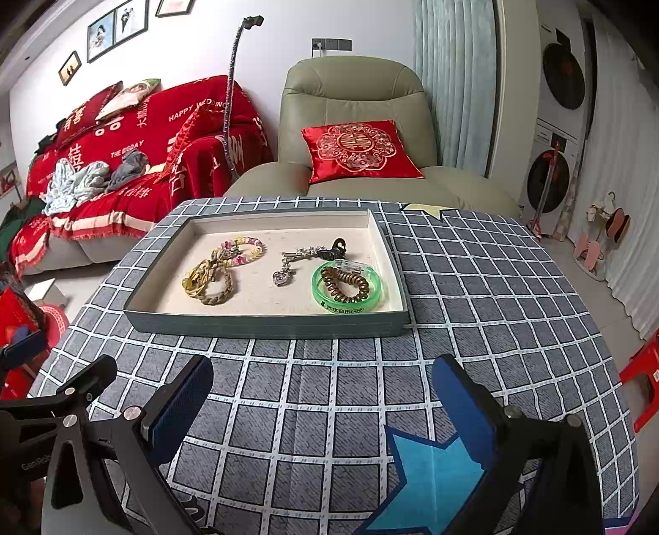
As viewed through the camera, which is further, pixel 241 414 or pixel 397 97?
pixel 397 97

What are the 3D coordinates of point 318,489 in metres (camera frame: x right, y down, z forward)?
(-0.006, 0.149, 0.128)

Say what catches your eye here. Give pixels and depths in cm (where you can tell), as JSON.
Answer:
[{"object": "braided bracelet", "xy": [208, 282]}, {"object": "red cushion", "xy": [358, 149], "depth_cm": 90.3}, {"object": "grey-green jewelry tray", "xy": [265, 322], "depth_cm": 21.6}, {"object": "pastel bead bracelet", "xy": [242, 251]}, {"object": "black clip", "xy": [331, 253], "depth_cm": 31.4}, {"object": "blue star sticker", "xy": [434, 476], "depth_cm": 13.0}]

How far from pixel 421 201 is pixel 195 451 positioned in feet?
2.50

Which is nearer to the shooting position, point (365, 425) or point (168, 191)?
point (365, 425)

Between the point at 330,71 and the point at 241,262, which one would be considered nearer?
the point at 241,262

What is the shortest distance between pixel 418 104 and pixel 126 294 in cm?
140.7

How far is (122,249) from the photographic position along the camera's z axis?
988 millimetres

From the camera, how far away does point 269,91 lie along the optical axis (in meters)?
1.35

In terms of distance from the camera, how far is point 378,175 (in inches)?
34.04

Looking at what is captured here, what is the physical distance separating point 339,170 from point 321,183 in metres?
0.08

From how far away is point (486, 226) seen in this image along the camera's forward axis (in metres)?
0.43

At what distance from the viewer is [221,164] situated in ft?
2.76

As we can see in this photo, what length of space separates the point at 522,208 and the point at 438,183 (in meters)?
1.09

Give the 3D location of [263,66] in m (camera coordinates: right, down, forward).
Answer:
(-0.401, -1.302, 1.257)

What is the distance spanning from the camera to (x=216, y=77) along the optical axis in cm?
116.9

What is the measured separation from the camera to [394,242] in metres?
0.37

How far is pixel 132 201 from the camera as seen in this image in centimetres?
88.4
